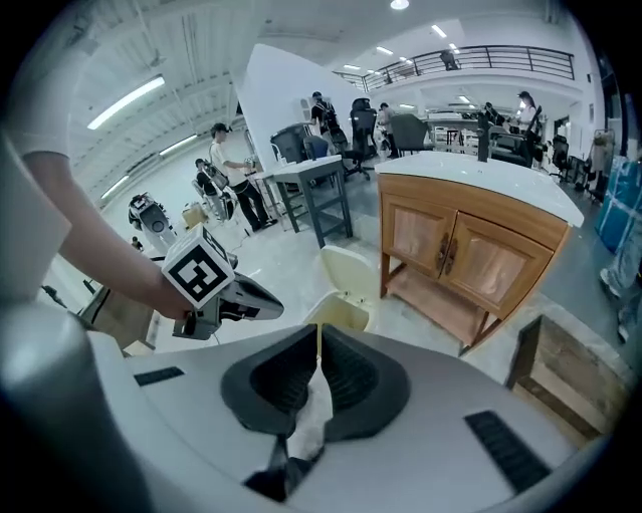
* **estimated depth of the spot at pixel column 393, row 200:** 19 inches
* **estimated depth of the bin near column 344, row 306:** 23 inches
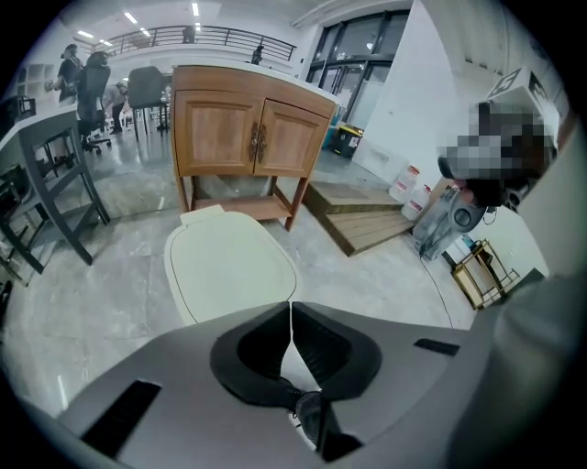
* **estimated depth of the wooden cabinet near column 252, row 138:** 16 inches
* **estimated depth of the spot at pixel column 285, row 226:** 37 inches
